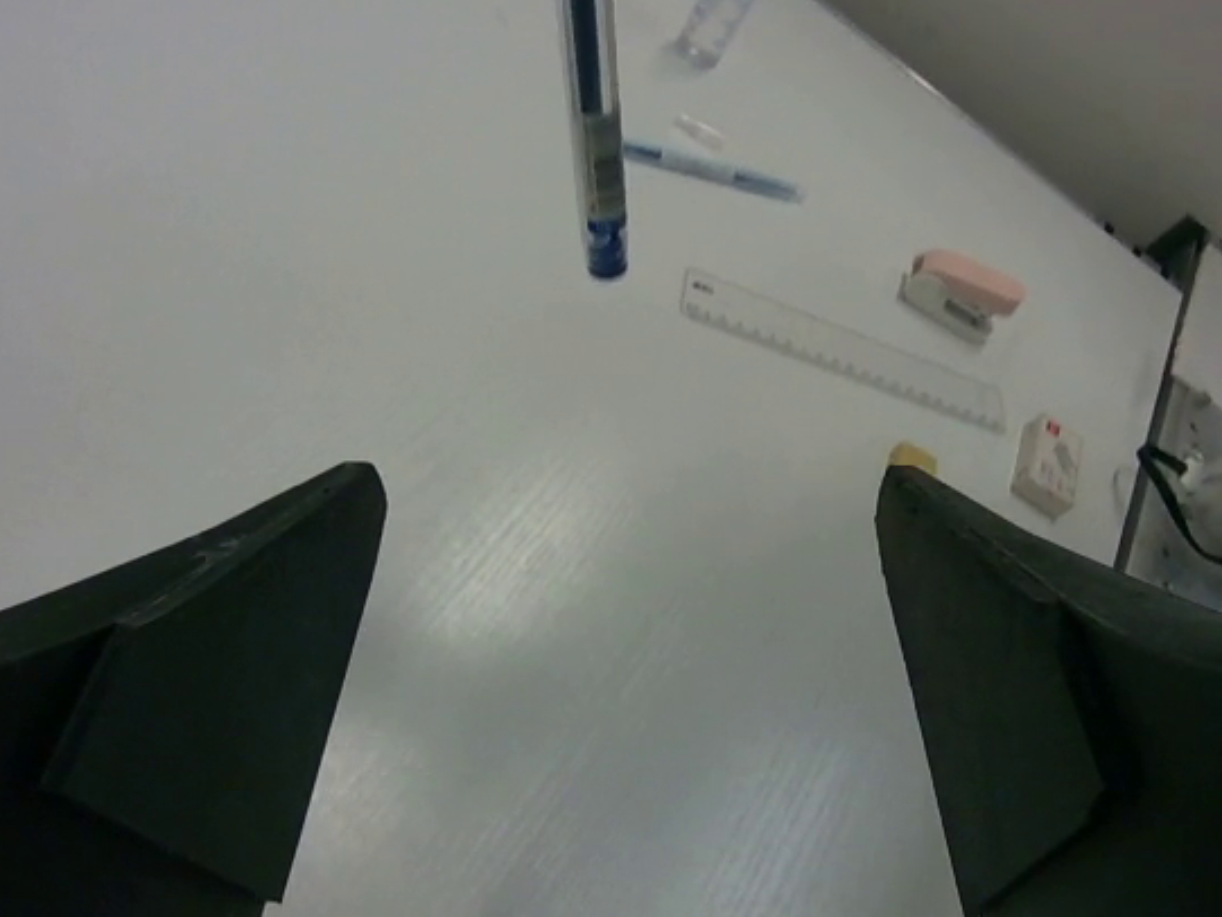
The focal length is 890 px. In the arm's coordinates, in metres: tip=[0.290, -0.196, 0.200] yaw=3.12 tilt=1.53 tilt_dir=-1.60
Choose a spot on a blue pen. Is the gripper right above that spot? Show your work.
Blue pen: pixel (649, 154)
Spot straight below the gripper: (425, 765)
Gap right in the picture ≈ 0.075 m
Gap up in the picture ≈ 0.348 m
Picture right, in the arm's axes = (cos(yaw), sin(yaw)) = (cos(3.12), sin(3.12)) = (-1.000, 0.022)
Picture up, in the arm's axes = (-sin(yaw), cos(yaw)) = (-0.022, -1.000)
Move = gap right · picture right + gap up · picture up = 0.075 · (-1.000, 0.022) + 0.348 · (-0.022, -1.000) = (-0.083, -0.346) m
New position = tip + move = (0.290, -0.196) + (-0.083, -0.346) = (0.207, -0.542) m
Length of the move = √((-0.083)² + (-0.346)²) = 0.356 m
Lined up (within 0.02 m)? 0.356 ≥ 0.02, so no
